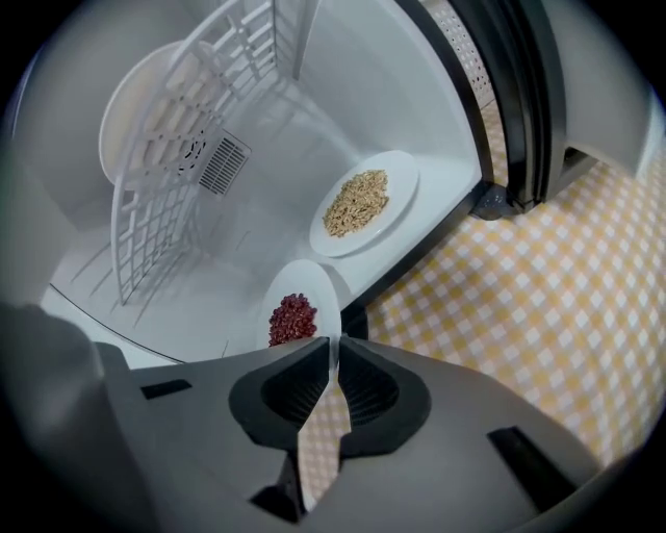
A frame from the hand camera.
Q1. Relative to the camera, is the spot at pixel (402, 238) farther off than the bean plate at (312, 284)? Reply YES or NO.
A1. NO.

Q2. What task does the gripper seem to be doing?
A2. It seems to be putting a plate of food into a white compartment or taking it out.

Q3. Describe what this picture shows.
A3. A gripper holds the edge of a white plate of dark red beans in an open white compartment, which also has a plate of tan grains and a white rack, with a yellow and white checked cloth to the right.

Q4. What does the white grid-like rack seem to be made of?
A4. Plastic or coated wire

